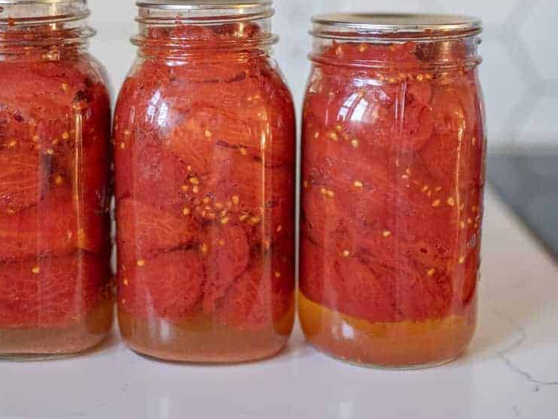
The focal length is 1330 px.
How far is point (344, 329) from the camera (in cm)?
65.9
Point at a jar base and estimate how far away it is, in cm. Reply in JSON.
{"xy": [24, 337], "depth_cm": 66.4}
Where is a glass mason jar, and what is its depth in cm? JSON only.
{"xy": [204, 185], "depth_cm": 64.5}
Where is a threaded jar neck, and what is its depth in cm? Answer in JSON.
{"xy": [396, 40], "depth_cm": 63.6}
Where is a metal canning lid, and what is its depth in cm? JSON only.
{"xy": [394, 25], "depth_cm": 63.6}
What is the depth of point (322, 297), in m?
0.667
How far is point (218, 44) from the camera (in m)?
0.651
